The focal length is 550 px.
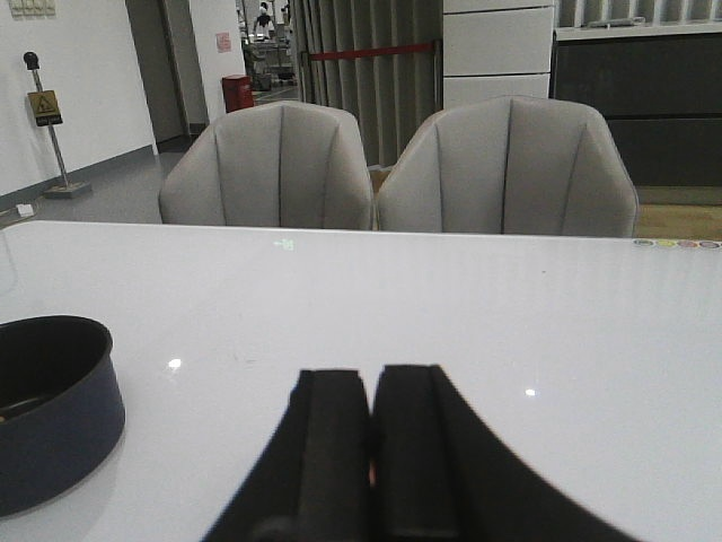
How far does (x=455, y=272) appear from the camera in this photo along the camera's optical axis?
2.514ft

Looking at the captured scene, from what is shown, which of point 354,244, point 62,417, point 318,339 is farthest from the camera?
point 354,244

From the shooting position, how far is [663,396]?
1.647 ft

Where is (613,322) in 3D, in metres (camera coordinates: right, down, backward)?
(0.284, 0.072, -0.623)

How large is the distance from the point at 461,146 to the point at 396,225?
21.5cm

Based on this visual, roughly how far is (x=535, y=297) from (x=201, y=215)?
81.1cm

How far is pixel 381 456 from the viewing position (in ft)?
0.29

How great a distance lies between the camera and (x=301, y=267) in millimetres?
819

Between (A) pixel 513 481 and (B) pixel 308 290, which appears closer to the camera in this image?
(A) pixel 513 481

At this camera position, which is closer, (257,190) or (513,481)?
(513,481)

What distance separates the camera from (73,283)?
82.1 centimetres

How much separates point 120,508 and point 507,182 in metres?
0.93

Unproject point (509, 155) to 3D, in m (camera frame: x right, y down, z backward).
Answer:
(0.308, -0.209, -1.135)

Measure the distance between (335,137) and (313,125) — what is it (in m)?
0.07

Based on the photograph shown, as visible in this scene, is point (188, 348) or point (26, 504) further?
point (188, 348)

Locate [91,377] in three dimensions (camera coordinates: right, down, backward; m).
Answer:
(-0.208, 0.093, -0.437)

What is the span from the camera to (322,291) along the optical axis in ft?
2.43

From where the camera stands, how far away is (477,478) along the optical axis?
0.08m

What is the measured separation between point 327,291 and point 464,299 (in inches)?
7.05

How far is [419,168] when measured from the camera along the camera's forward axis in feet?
3.71

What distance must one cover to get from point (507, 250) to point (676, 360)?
12.25 inches

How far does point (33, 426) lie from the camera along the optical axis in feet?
1.31

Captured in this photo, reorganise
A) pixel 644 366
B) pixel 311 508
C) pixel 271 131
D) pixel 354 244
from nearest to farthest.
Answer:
pixel 311 508, pixel 644 366, pixel 354 244, pixel 271 131
